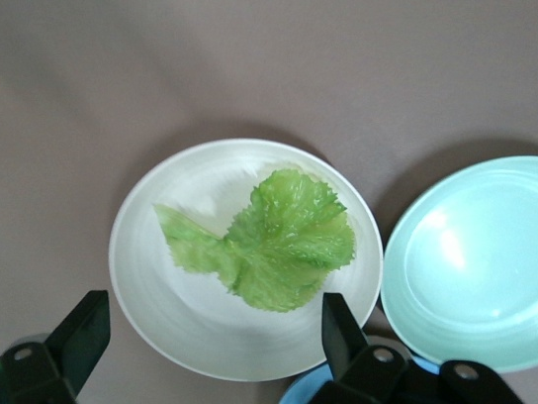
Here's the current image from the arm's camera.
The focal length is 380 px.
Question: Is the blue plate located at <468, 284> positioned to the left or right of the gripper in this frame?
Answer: Hmm, right.

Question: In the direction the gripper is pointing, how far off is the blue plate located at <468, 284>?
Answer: Roughly 16.7 cm.

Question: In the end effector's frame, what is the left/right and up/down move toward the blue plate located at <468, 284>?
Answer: Shift 21.1 cm to the right and 5.3 cm down.

